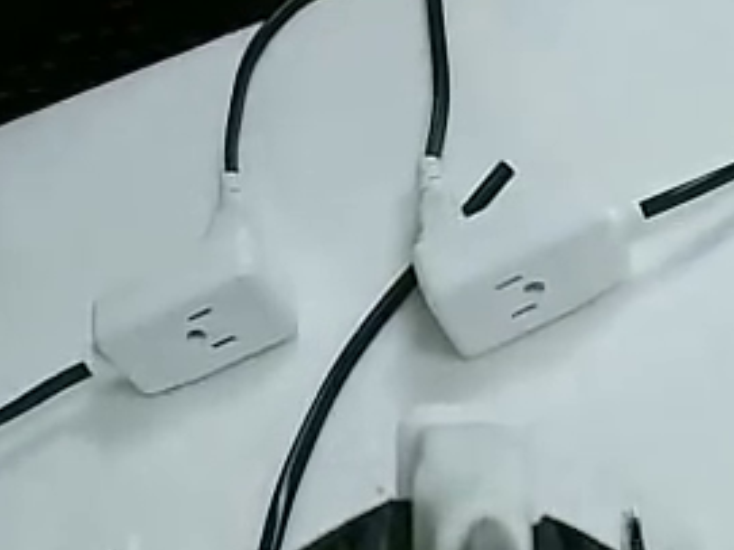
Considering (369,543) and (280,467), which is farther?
(280,467)

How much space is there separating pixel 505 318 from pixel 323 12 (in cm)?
16.3

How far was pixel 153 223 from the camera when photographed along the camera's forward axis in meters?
0.391

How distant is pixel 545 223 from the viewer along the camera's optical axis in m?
0.293

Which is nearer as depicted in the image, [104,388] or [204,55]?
[104,388]

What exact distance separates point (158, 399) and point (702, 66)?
0.177 metres

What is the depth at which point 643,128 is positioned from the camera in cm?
33.6

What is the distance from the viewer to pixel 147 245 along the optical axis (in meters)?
0.387

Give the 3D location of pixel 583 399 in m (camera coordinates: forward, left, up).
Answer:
(0.292, -0.052, -0.030)

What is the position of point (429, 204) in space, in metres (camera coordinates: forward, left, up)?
(0.321, -0.016, 0.018)

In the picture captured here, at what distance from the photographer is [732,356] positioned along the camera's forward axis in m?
0.282

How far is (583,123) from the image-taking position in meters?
0.346

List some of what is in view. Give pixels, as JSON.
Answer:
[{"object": "white plug", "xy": [456, 472]}]

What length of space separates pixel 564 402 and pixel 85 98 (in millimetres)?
228

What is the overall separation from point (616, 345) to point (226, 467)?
0.348ft

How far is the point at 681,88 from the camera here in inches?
13.36

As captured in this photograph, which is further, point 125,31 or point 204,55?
point 125,31

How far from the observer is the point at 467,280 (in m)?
0.293
